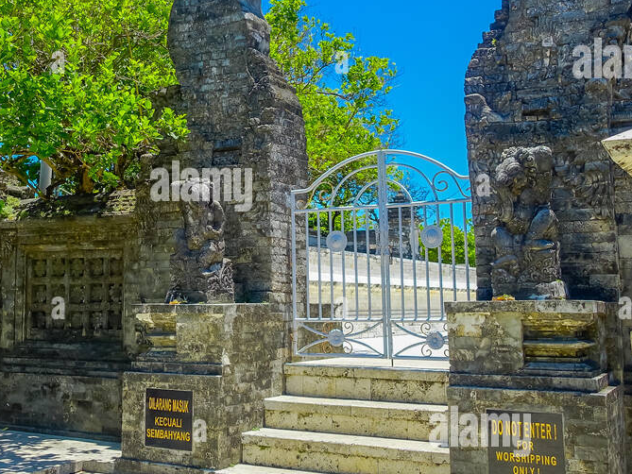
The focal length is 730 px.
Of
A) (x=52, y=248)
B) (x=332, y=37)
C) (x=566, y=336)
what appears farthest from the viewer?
(x=332, y=37)

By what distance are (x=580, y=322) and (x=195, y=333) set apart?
12.1 feet

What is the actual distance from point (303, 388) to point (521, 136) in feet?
12.1

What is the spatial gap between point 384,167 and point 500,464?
3.52m

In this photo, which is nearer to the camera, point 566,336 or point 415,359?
point 566,336

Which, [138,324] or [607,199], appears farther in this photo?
[138,324]

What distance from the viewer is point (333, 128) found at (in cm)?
2283

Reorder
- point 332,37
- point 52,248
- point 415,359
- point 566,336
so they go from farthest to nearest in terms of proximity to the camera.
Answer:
point 332,37 > point 52,248 > point 415,359 > point 566,336

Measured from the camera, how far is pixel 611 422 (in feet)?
19.9

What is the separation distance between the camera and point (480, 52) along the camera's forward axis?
776cm

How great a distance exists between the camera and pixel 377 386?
26.7 ft

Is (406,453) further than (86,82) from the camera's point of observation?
No

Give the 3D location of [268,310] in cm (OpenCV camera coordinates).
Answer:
(-57, 85, 855)

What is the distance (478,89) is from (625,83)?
4.20 feet

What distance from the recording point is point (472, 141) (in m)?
7.50

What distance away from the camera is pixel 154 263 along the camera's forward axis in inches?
372

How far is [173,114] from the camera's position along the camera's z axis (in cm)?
929

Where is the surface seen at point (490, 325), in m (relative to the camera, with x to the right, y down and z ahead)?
(1.45, 0.75, 6.53)

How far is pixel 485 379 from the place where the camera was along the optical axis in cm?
646

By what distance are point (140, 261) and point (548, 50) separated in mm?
5430

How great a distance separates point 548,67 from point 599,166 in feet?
3.62

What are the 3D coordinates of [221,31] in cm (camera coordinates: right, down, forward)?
(-121, -261, 917)

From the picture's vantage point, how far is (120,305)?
9935mm
